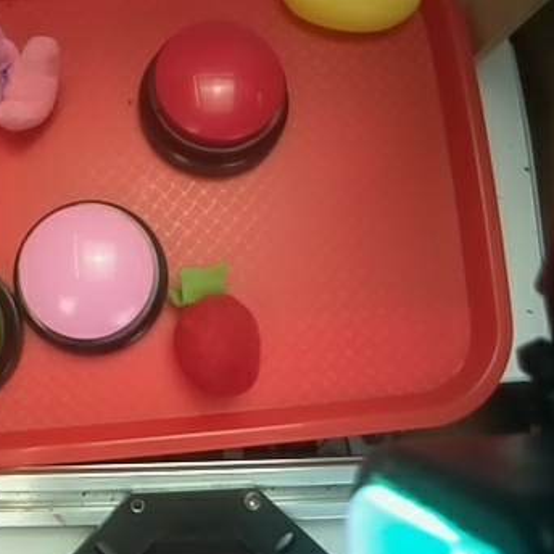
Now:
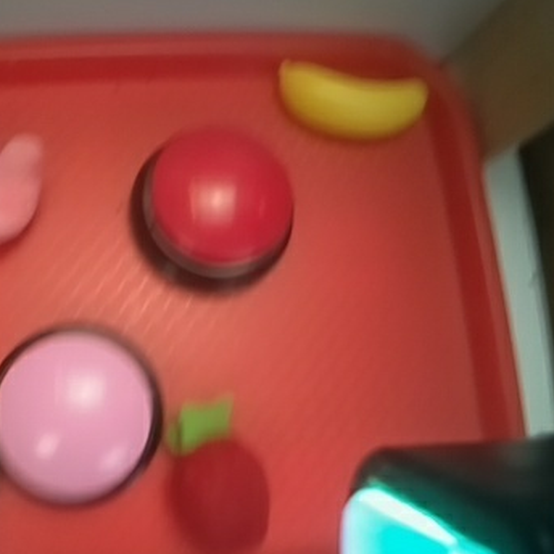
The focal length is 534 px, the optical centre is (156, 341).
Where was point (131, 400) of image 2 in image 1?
[138, 264]
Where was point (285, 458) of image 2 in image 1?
[279, 322]
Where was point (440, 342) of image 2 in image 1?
[429, 221]
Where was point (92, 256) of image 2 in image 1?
[106, 144]
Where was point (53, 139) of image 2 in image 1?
[71, 40]
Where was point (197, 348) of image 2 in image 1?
[200, 224]
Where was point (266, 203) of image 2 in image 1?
[260, 87]
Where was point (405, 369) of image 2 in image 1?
[393, 245]
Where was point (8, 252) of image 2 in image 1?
[33, 140]
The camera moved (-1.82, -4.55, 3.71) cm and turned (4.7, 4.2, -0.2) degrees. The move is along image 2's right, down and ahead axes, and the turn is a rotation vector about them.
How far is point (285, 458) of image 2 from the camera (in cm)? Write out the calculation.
Same point in image 1: (279, 322)
Lens distortion: small
Without the rotation = (279, 322) rotated by (-4.7, -4.2, 0.2) degrees = (238, 366)
Parallax in y = 366 - 458 = -92 px
Pixels from centre = 366 - 341 = 25 px
Depth = (focal length * move down - pixels from centre * move ahead) / parallax = (534 * (-4.55) - 25 * 3.71) / (-92) = (-2429.7 - 92.75) / (-92) = -2522.45 / (-92) = 27.4 cm
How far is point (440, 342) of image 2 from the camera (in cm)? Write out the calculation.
Same point in image 1: (429, 221)
Lens distortion: too large to triangulate
Depth ≈ 29.1 cm
